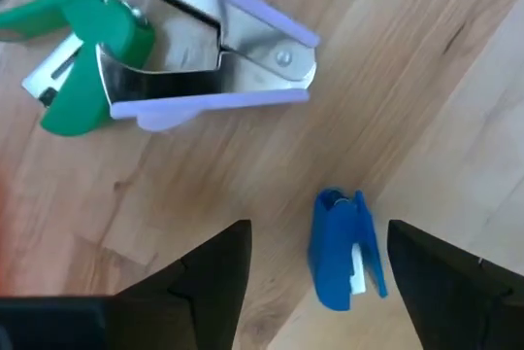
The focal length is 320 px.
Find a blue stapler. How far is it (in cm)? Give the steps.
Pixel: (343, 249)
Endpoints: (330, 188), (351, 294)
Size in the image = sqrt((351 - 330)^2 + (294 - 188)^2) = 108 px
Real size ≈ 3.7 cm
Depth = focal length * real size / size in the image = 320 * 3.7 / 108 = 11.0 cm
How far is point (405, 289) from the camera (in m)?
0.093
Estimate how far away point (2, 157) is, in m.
0.100
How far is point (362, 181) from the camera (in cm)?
11.2
